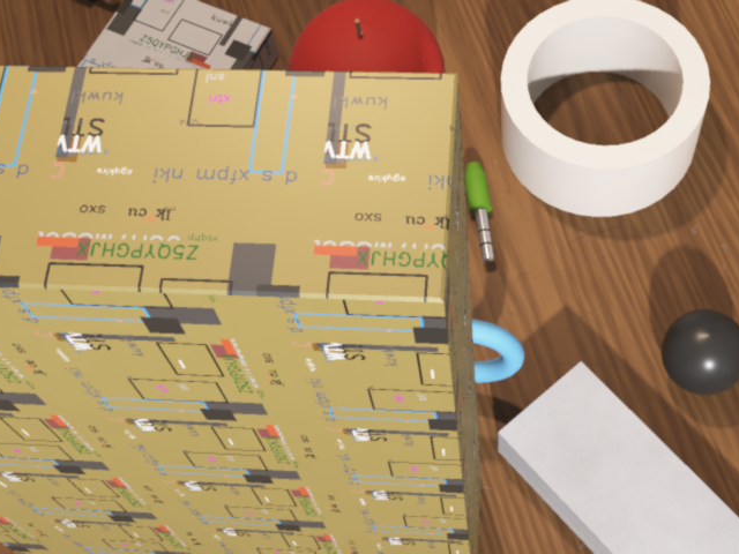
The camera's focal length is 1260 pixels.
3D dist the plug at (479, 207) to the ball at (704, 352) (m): 0.14
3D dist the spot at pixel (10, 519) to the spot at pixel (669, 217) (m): 0.35
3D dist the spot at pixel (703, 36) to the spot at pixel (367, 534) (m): 0.36
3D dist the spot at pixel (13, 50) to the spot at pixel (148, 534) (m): 0.35
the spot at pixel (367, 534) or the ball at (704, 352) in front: spot at pixel (367, 534)
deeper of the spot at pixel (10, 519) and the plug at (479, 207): plug at (479, 207)
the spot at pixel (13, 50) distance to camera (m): 0.71
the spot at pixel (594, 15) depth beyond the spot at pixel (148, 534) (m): 0.15
